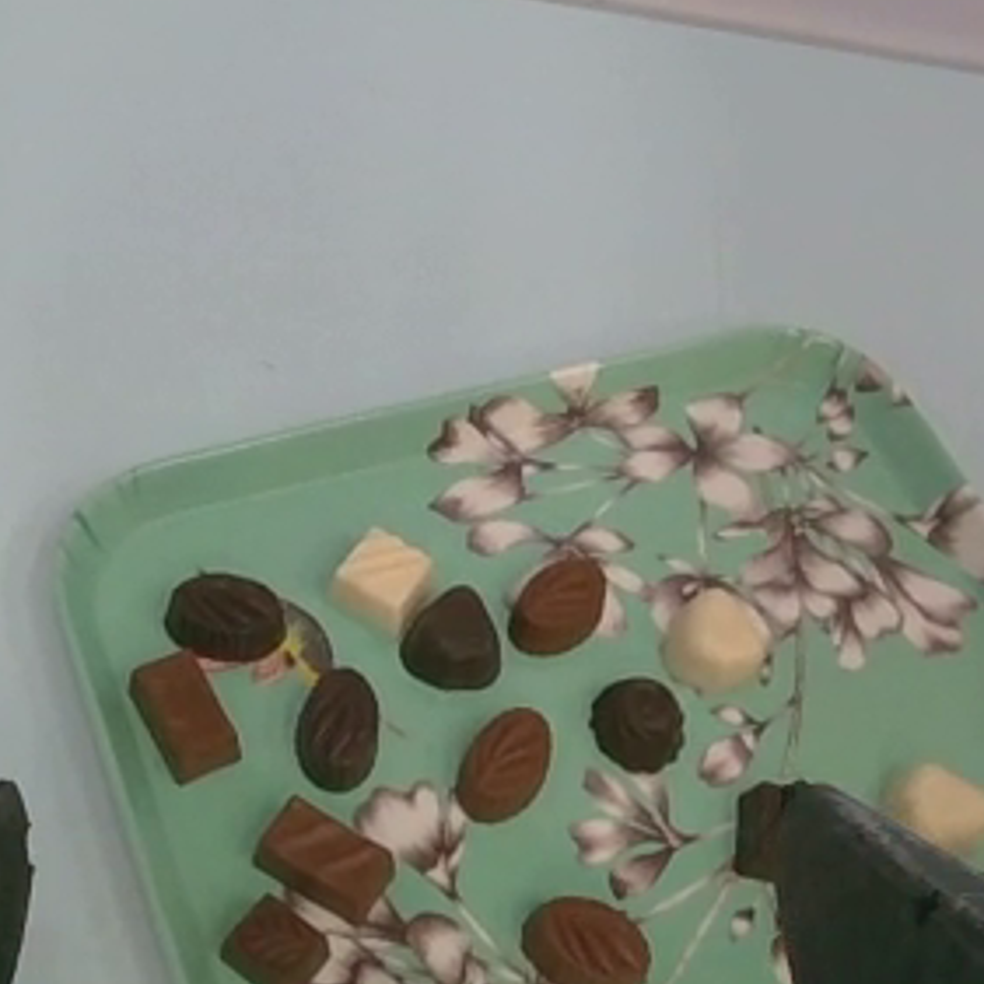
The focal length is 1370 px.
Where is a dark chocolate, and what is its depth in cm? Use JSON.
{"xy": [632, 716], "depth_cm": 40.5}
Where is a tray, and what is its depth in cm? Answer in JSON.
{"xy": [758, 460], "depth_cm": 48.3}
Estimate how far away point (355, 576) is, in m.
0.418
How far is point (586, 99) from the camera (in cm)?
58.4
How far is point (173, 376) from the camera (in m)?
0.470
